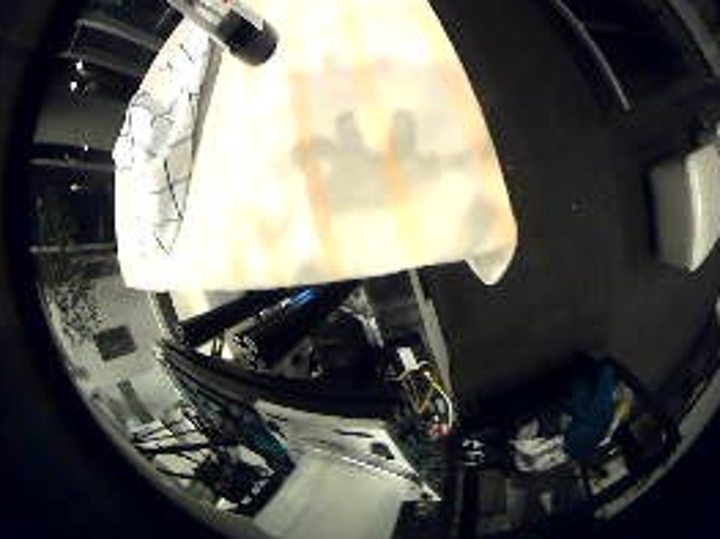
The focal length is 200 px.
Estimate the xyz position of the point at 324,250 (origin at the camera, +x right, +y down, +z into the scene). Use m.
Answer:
(-0.030, -0.015, 0.178)

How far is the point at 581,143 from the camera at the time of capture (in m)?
0.395

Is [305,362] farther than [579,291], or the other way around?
[579,291]

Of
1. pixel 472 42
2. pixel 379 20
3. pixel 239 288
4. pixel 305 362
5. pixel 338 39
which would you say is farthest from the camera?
pixel 472 42

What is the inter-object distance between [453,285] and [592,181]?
717 millimetres

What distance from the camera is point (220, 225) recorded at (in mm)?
229

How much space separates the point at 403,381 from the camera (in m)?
0.503

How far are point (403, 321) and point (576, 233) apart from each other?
729 millimetres

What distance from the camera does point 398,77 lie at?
11.5 cm

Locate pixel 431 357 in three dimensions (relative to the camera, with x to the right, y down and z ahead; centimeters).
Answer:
(18.7, 25.8, 57.0)

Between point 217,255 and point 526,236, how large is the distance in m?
0.866

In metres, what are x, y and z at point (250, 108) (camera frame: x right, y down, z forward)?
(-0.135, -0.164, 0.174)

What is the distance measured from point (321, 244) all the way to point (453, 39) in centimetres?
104.2

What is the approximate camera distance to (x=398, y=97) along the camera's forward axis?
4.72 inches

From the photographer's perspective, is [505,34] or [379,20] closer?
[379,20]

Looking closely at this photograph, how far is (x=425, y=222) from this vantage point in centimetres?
14.2

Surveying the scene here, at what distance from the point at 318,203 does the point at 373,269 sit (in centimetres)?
7.1

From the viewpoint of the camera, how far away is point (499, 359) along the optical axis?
2.572 feet

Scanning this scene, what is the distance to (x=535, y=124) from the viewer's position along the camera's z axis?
45.6 cm

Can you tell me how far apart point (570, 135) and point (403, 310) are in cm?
90.1

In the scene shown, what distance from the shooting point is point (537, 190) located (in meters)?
0.536

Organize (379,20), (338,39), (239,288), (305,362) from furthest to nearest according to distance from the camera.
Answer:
(305,362) → (239,288) → (338,39) → (379,20)
